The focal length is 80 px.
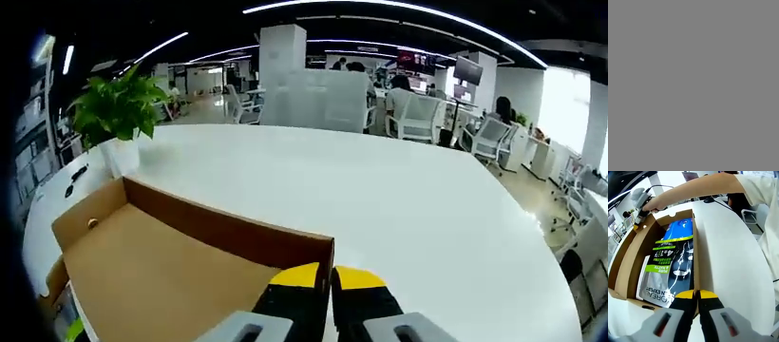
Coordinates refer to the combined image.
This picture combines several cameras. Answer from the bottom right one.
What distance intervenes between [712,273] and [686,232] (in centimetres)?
13.1

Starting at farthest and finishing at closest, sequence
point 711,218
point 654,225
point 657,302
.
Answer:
point 711,218
point 654,225
point 657,302

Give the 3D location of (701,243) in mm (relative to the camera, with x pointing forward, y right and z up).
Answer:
(249, 27, 45)

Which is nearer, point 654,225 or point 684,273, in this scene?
point 684,273

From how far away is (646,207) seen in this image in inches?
7.31

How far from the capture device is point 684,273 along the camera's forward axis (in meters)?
0.13

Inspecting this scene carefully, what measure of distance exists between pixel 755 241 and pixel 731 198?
1.00 m

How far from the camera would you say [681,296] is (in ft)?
0.29

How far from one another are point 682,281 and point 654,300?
0.07 meters

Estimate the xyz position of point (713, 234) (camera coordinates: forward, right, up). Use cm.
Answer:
(26.0, 7.5, 8.0)

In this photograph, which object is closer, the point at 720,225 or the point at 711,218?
the point at 720,225

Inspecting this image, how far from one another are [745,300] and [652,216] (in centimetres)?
41.0

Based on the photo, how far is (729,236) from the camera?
0.784ft

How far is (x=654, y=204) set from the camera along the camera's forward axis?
0.18 m

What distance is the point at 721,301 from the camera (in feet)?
0.47

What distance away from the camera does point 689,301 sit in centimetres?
7.7

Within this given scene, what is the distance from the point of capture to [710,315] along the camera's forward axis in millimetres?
51
